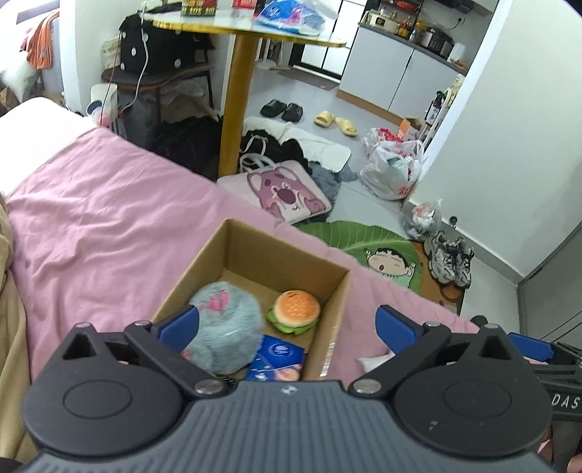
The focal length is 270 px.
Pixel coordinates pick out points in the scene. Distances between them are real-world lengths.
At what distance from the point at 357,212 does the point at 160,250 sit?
1.001m

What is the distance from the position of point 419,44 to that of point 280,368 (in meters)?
2.604

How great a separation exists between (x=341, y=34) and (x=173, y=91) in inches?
78.41

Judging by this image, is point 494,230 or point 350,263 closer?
point 350,263

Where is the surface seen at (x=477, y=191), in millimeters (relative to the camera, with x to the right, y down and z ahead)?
(895, -244, 1028)

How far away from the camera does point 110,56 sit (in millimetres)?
814

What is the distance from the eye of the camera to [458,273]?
100.6 cm

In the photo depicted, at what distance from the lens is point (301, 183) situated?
3.540ft

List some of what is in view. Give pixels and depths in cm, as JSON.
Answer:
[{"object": "flat blue printed packet", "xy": [280, 350], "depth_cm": 27.4}, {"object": "pink bedsheet", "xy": [109, 218], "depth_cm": 35.4}]

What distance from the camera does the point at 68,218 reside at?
1.087 ft

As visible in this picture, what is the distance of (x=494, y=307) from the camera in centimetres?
103.0

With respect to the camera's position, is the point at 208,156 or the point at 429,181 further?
the point at 429,181

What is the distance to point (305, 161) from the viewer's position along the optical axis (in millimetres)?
1251

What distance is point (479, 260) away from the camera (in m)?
1.211

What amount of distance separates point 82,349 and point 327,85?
2823 millimetres

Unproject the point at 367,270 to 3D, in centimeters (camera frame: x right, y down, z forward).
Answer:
(12.2, 4.3, 39.8)

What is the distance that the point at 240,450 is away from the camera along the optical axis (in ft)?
0.130

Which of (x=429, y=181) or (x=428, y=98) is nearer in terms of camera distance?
(x=429, y=181)
